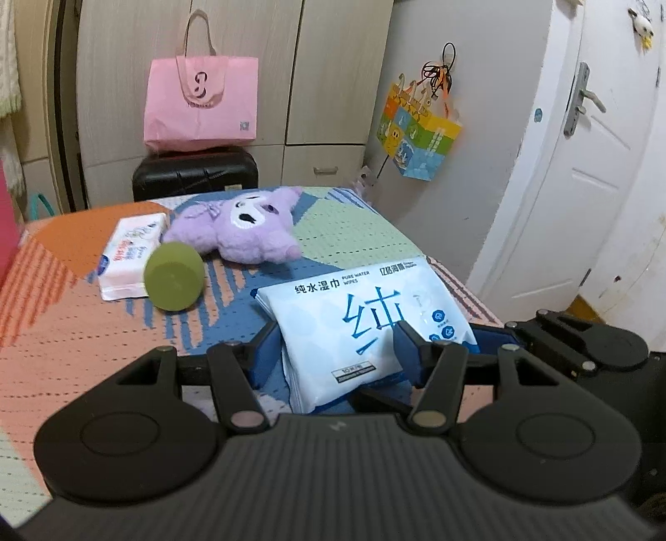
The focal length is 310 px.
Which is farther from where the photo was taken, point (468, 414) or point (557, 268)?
point (557, 268)

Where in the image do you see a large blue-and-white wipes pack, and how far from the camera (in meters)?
(366, 321), 0.162 meters

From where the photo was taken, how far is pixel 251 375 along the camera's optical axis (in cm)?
10.0

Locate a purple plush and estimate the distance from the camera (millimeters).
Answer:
[246,229], 206 millimeters

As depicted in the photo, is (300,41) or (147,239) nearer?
(147,239)

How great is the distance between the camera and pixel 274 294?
161mm

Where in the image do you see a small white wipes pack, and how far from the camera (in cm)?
[129, 254], 18.1 cm

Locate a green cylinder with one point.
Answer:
[175,277]

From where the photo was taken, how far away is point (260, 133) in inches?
37.45

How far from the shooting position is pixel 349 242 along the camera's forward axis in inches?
10.93

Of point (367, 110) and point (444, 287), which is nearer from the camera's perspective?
point (444, 287)

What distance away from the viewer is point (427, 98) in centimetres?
75.5

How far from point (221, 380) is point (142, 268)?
0.14 meters

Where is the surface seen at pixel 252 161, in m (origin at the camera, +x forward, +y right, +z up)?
(0.814, -0.232, 0.264)

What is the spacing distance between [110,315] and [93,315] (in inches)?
0.51

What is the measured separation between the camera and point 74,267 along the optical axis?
18.4 centimetres

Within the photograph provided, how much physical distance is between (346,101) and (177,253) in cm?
102.8

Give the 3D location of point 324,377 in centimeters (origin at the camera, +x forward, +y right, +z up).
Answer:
(13.8, -0.5, -5.6)

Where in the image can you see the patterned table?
[63, 325]

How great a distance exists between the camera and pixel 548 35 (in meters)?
0.43

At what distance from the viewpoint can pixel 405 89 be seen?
0.81 meters

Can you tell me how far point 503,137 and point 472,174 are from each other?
0.449 ft
